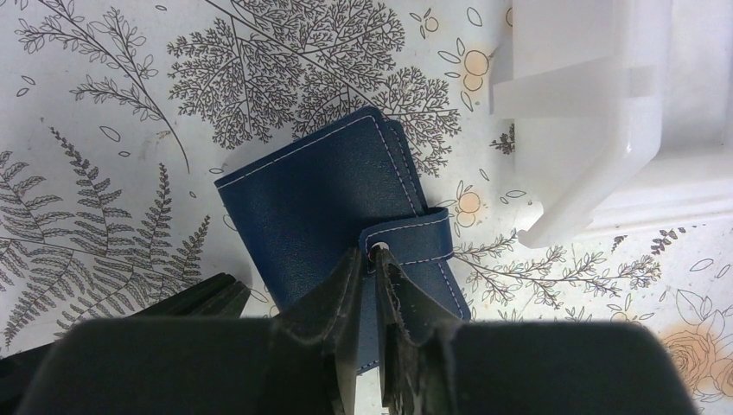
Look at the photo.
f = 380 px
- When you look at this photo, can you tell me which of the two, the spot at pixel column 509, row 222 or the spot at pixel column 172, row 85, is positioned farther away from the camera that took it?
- The spot at pixel column 509, row 222.
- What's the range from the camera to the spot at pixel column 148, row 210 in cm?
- Approx. 15.8 centimeters.
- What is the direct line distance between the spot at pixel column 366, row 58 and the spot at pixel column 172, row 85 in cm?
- Approx. 7.8 centimeters.
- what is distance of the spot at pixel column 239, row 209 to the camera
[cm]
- Approx. 15.0 centimeters.
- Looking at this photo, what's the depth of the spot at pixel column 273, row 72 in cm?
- Approx. 15.0 centimeters.
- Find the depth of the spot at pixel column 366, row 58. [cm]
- Approx. 15.2 centimeters.
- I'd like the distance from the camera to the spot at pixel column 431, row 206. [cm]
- Approx. 16.8 centimeters.
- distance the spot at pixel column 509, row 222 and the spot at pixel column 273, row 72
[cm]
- Approx. 12.3 centimeters.
